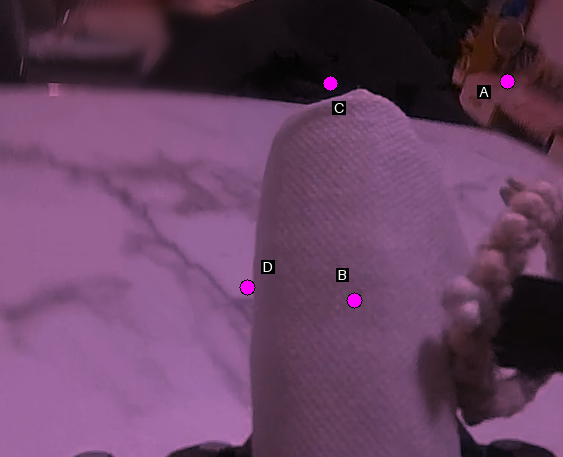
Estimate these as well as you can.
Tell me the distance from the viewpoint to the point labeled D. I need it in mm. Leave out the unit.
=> 284
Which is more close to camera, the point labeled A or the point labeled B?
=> point labeled B
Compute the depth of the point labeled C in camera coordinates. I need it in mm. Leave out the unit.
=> 968
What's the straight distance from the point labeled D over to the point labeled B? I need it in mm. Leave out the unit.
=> 192
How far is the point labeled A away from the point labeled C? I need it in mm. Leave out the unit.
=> 2461
